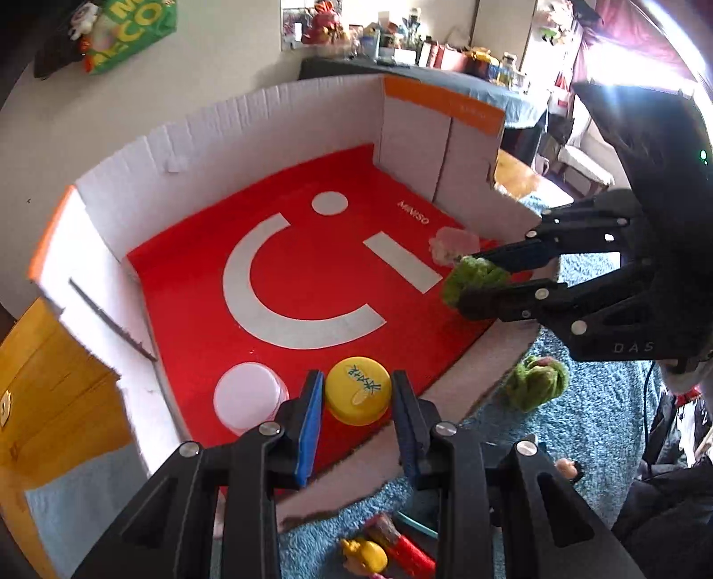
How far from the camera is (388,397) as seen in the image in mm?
111

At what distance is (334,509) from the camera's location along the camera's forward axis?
77mm

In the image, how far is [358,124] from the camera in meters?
0.212

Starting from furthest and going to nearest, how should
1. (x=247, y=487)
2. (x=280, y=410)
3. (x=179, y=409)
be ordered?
1. (x=179, y=409)
2. (x=280, y=410)
3. (x=247, y=487)

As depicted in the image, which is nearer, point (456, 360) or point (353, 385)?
point (353, 385)

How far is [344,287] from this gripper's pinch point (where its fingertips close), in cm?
6.8

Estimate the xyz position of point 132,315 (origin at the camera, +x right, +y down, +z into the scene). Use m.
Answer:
(-0.147, 0.004, 0.136)

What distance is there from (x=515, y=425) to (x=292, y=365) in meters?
0.138

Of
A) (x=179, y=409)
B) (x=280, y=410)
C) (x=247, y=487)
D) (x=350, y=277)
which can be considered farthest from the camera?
(x=350, y=277)

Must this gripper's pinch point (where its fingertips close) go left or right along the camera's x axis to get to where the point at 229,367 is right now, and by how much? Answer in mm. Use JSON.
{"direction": "left", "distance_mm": 73}

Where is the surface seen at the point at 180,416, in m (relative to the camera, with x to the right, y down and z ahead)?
(-0.100, 0.060, 0.123)

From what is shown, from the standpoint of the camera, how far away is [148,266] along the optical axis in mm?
170

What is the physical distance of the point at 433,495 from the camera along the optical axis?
11.5 cm

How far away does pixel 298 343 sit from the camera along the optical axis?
15.4 centimetres

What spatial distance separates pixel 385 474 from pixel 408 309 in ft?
0.341

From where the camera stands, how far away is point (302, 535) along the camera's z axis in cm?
10.0

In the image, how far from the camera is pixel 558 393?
0.125 m

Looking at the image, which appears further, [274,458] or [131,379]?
[131,379]

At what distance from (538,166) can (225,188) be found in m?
2.201

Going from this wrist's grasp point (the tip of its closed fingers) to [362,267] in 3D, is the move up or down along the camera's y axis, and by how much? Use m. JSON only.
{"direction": "up", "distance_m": 0.064}

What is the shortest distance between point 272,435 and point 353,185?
229 millimetres

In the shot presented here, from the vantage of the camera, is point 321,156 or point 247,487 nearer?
point 247,487

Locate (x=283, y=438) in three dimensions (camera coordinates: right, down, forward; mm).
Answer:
(-23, 40, 76)

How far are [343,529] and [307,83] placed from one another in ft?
0.962

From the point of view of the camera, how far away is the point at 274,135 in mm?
178

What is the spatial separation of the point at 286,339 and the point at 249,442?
0.088m

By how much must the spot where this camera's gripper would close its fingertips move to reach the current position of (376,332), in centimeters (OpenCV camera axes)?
(1.2, -2.2, 2.9)
